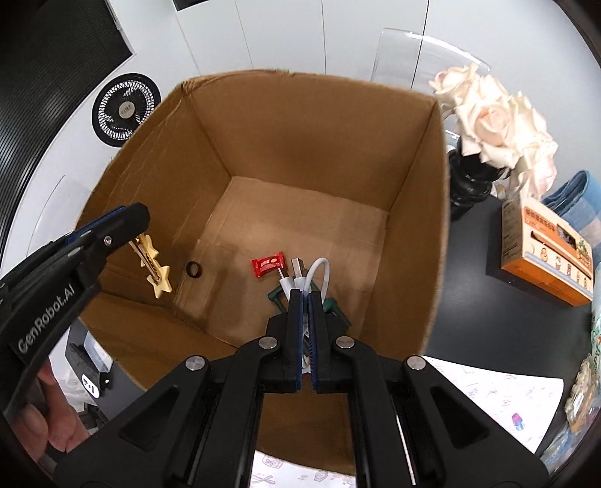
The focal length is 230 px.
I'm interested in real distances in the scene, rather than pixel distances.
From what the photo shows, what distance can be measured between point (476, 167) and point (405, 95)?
6.41 inches

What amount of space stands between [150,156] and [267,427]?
0.289 m

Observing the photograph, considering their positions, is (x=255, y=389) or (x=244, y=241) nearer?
(x=255, y=389)

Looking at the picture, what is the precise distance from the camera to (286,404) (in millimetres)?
148

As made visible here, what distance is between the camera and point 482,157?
17.8cm

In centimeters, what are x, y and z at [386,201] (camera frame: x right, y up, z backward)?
(12.4, 5.3, -31.9)

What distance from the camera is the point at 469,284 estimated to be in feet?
0.968

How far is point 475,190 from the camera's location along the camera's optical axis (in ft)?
0.849

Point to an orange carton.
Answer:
[545, 251]

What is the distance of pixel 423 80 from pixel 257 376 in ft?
3.774

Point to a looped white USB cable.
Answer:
(316,274)

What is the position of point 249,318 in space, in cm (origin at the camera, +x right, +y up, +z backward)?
(-7.1, -11.1, -30.2)

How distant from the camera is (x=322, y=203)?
355mm

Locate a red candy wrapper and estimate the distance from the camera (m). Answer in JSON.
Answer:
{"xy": [268, 264], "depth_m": 0.316}

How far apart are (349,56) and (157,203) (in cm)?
102.6

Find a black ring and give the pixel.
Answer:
[192, 269]

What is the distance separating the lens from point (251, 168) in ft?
1.177

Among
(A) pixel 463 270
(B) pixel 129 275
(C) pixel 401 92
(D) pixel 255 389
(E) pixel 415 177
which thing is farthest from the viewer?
(A) pixel 463 270

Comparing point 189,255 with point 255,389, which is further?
point 189,255

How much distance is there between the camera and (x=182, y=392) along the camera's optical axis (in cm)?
5.2

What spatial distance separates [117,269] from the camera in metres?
0.212
